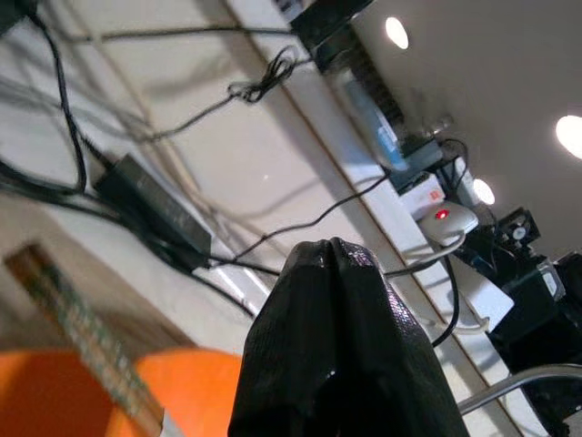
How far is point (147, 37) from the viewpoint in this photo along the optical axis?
0.363m

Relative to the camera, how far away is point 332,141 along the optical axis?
0.402 metres

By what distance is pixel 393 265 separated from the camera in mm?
485

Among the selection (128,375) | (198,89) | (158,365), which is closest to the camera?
(128,375)

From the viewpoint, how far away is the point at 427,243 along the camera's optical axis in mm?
453

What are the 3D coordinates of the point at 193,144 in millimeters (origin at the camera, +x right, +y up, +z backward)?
(-110, 83, -406)

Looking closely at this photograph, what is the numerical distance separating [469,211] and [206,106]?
347mm

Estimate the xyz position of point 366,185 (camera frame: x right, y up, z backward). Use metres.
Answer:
(0.083, 0.040, -0.419)

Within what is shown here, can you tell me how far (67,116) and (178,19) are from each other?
14.1 centimetres

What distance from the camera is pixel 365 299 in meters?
0.067

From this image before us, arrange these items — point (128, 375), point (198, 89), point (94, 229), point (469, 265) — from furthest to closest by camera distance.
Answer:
1. point (469, 265)
2. point (198, 89)
3. point (94, 229)
4. point (128, 375)

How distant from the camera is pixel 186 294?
377 millimetres

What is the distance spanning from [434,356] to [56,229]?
0.287 metres

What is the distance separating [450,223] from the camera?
1.551 feet

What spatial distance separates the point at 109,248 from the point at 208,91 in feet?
0.616

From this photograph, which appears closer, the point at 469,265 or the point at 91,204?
the point at 91,204

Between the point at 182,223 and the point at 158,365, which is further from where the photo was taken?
the point at 182,223

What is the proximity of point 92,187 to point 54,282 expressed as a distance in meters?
0.247

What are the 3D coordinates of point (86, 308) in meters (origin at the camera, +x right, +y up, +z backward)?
(-0.073, -0.031, -0.131)

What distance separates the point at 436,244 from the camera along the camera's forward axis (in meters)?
0.470

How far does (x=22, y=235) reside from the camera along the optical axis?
0.784 feet

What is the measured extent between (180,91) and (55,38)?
119 mm
